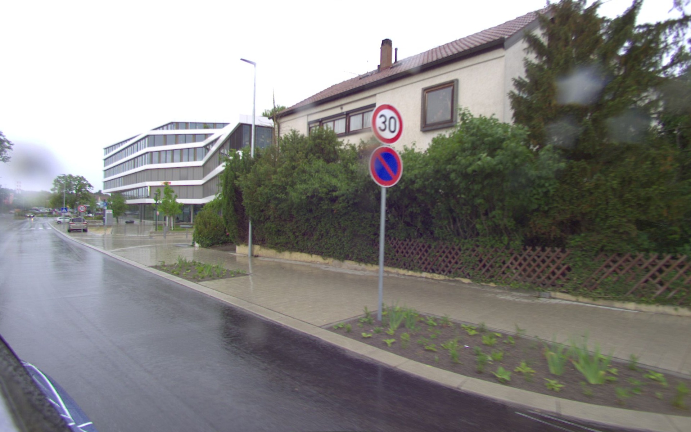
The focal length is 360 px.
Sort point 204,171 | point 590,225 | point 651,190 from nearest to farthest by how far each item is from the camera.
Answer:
point 651,190
point 590,225
point 204,171

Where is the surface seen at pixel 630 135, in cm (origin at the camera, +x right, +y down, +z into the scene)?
(472, -125, 583)

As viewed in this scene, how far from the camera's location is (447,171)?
730 cm

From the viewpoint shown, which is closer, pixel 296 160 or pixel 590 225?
pixel 590 225

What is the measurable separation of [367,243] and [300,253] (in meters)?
3.46

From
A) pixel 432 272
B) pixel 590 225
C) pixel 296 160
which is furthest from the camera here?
pixel 296 160

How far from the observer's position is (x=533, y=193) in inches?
251

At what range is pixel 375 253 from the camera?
32.5ft

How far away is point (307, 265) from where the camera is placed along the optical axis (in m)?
11.5

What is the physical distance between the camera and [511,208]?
7.02 meters

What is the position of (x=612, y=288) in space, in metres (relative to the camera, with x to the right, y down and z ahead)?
(4.52, 1.18, 5.95)

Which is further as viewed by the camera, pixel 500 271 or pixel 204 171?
pixel 204 171

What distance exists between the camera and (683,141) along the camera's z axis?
647 centimetres

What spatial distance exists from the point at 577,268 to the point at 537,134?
2659 millimetres

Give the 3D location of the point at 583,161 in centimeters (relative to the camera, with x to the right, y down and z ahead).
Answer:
(422, -89, 621)

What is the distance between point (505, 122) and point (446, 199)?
1.92 metres

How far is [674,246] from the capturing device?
19.2ft

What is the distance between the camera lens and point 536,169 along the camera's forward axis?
611 centimetres

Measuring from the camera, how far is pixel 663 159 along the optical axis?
5.63 m

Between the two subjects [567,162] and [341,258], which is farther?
[341,258]

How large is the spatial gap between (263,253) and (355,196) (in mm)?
6572

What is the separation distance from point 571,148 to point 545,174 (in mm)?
704

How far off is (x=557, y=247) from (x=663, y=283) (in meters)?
2.27
